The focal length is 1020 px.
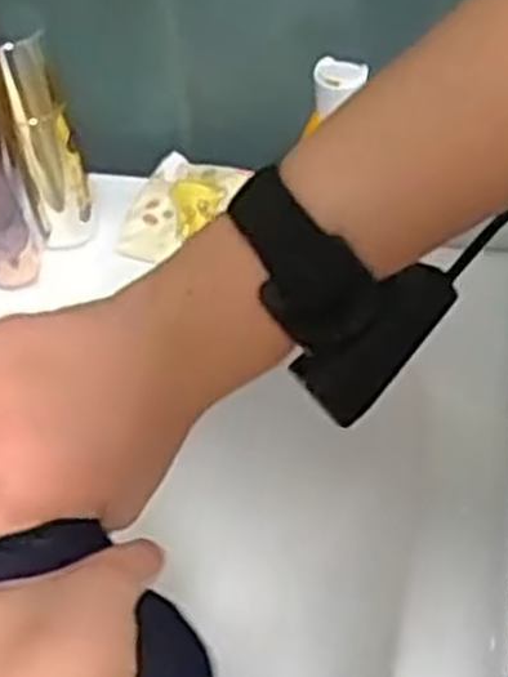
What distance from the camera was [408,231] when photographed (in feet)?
1.13

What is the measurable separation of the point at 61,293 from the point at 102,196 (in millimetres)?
91

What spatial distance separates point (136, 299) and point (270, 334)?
0.178ft

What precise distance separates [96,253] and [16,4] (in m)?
0.24

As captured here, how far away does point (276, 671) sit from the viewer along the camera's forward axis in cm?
72.6

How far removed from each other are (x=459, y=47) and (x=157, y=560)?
0.21 meters

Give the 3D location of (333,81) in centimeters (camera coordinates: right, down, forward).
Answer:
(4.6, -14.7, 58.2)

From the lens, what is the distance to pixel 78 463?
1.145 ft

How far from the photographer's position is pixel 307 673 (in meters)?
0.73

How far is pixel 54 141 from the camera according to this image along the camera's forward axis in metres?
0.73

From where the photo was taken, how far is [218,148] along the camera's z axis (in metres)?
0.94

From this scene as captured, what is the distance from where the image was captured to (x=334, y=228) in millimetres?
344

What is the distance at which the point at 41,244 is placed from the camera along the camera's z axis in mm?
788

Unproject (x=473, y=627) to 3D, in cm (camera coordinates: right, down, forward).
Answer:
(12.6, 16.5, 57.3)

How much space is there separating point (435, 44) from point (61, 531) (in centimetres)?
21.1

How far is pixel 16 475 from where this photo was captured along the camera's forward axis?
1.117ft

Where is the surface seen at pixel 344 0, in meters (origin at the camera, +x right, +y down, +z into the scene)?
(0.113, -0.419, 1.262)
